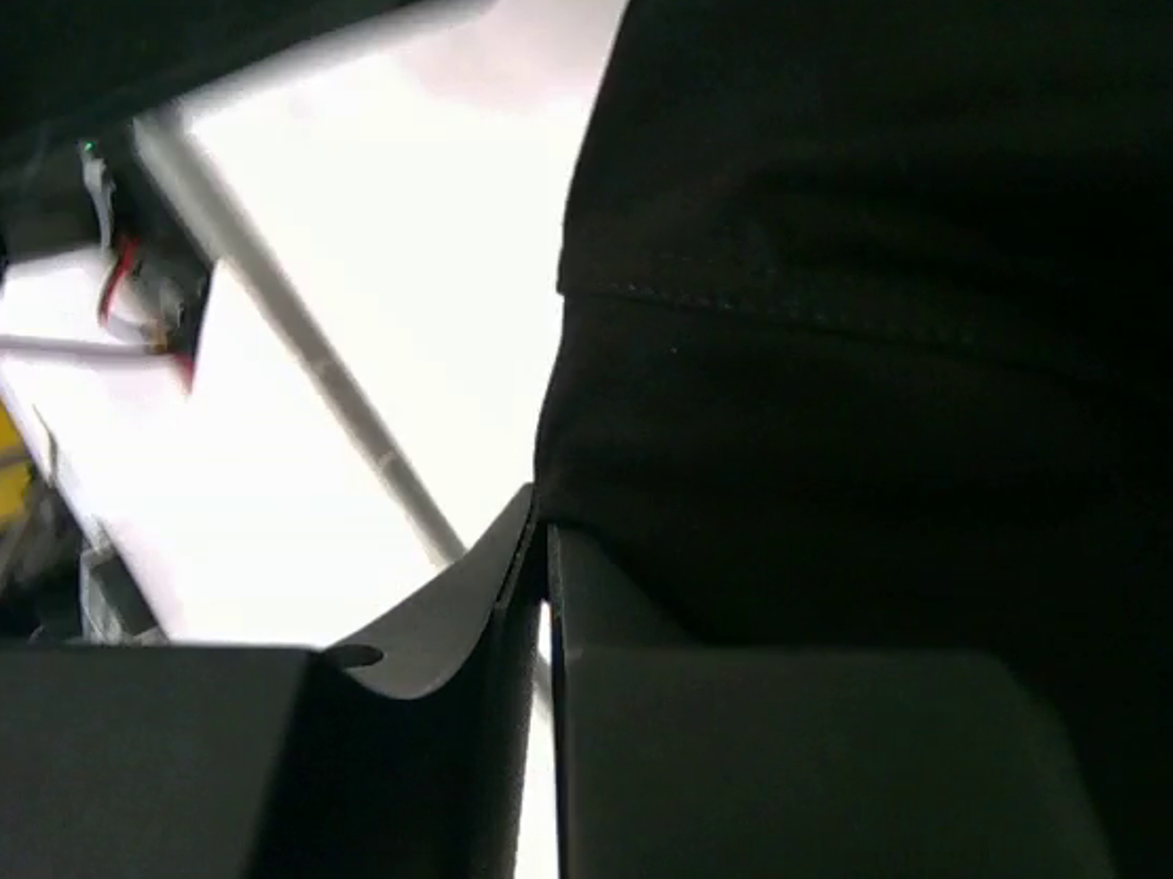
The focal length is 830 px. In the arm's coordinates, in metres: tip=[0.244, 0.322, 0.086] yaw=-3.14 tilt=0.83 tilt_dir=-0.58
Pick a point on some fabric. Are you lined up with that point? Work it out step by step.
Fabric: at (903, 375)
Going straight down, the gripper lands at: (764, 374)
Gap right in the image ≈ 0.047 m
Gap up in the image ≈ 0.030 m
Image right, in the arm's axes = (cos(yaw), sin(yaw)) = (cos(-3.14), sin(-3.14)) = (-1.000, -0.002)
Image up, in the arm's axes = (-sin(yaw), cos(yaw)) = (0.002, -1.000)
Move = gap right · image right + gap up · image up = 0.047 · (-1.000, -0.002) + 0.030 · (0.002, -1.000) = (-0.047, -0.030) m
Target = tip + move = (0.244, 0.322) + (-0.047, -0.030) = (0.197, 0.292) m
Distance to move = √((-0.047)² + (-0.030)²) = 0.056 m
Lined up (within 0.02 m)? 0.056 ≥ 0.02, so no
